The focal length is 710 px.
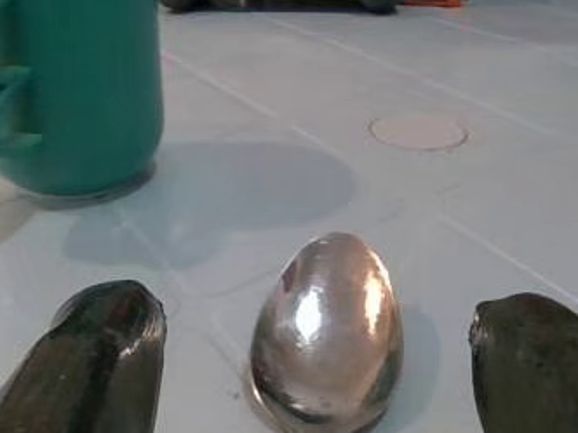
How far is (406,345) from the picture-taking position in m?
0.20

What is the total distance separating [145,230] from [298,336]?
10.1cm

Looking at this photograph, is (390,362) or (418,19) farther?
(418,19)

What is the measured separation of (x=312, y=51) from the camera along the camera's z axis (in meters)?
0.47

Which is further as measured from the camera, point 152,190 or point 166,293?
point 152,190

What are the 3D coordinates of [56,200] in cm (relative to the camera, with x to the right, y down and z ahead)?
(-9.3, -0.6, 27.7)

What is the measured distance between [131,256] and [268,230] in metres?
0.05

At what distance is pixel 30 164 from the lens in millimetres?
254

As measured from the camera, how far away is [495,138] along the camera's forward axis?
1.110 feet

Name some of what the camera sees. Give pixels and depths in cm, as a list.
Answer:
- metal spoon (321, 327): 17.8 cm

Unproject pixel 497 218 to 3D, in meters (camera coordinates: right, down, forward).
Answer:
(0.079, 0.001, 0.268)

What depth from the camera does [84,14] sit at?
23.6 cm

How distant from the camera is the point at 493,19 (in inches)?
21.42

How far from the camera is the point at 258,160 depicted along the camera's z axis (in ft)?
1.03

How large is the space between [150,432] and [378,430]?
89 mm

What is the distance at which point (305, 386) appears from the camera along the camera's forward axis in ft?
0.55

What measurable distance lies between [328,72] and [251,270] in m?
0.22

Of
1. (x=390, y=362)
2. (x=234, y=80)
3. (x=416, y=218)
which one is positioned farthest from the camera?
(x=234, y=80)
